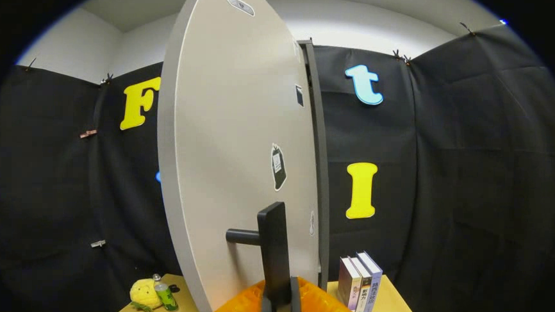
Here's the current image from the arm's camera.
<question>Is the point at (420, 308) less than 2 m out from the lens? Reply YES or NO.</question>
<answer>YES</answer>
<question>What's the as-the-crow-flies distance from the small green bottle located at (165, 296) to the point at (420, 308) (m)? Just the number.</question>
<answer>1.299</answer>
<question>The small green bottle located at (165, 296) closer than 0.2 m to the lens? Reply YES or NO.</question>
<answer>NO</answer>
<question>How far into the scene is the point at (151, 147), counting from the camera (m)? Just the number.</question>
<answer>0.864</answer>
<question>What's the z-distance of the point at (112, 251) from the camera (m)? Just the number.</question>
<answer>0.771</answer>
